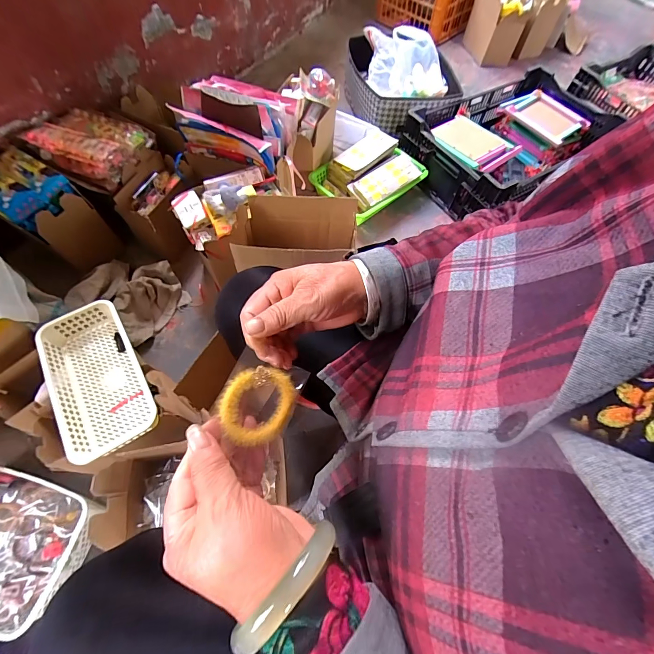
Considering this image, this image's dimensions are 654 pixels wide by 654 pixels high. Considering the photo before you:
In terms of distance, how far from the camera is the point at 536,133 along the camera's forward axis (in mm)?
1106

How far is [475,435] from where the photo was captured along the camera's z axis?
0.176 metres

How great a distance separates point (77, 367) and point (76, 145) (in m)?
0.565

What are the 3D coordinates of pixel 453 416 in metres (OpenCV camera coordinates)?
(0.072, 0.051, 0.195)

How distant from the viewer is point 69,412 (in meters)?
0.550

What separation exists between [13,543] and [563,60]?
8.147ft

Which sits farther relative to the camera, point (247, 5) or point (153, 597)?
point (247, 5)

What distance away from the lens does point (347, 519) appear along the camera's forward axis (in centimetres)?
26.9

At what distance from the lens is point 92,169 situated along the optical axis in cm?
78.3

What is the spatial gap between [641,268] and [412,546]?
169 millimetres

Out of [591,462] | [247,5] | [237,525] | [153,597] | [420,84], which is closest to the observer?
[591,462]

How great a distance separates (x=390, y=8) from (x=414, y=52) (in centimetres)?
75.1

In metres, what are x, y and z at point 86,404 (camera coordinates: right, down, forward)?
(-0.402, 0.128, 0.579)

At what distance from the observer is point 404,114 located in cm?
105.7

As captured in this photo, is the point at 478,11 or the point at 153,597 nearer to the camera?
the point at 153,597

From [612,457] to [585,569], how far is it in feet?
0.142

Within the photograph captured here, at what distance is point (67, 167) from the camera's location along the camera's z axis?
81.0cm

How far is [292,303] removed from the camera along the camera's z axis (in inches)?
10.78

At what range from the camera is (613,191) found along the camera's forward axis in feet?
0.640

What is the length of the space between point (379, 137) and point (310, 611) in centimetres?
115.4

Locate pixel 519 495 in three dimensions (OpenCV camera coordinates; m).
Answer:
(0.084, 0.073, 0.151)

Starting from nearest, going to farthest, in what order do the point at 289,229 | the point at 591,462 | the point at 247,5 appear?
1. the point at 591,462
2. the point at 289,229
3. the point at 247,5

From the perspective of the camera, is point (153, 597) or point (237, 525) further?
point (153, 597)
